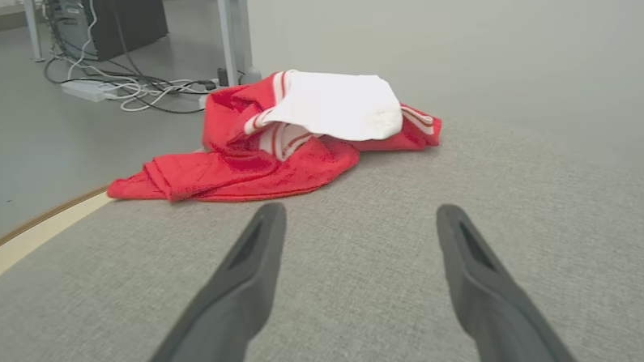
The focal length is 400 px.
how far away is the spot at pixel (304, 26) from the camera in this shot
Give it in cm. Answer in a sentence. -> Measured from the camera, the spot at pixel (304, 26) is 88.9 cm away.
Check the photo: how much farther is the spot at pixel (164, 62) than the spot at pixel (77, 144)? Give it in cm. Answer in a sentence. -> The distance from the camera to the spot at pixel (164, 62) minus the distance to the spot at pixel (77, 144) comes out to 50.6 cm.
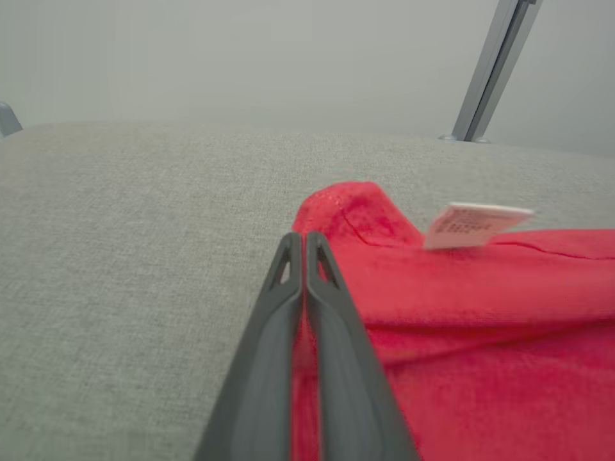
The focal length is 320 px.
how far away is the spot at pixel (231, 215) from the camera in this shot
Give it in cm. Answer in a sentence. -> Measured from the camera, the spot at pixel (231, 215) is 20.9 cm away.
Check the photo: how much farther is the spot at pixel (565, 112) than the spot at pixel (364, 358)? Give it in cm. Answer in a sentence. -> The distance from the camera to the spot at pixel (565, 112) minus the distance to the spot at pixel (364, 358) comes out to 49.2 cm.
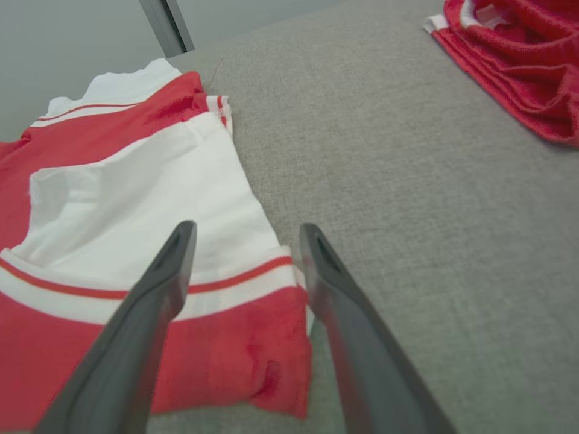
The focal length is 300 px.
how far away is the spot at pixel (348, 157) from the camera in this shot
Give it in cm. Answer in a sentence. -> Measured from the camera, the spot at pixel (348, 157) is 15.7 cm away.
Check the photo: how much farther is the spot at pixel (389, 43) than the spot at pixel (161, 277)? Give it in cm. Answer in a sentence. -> The distance from the camera to the spot at pixel (389, 43) minus the distance to the spot at pixel (161, 277) comes out to 14.7 cm.
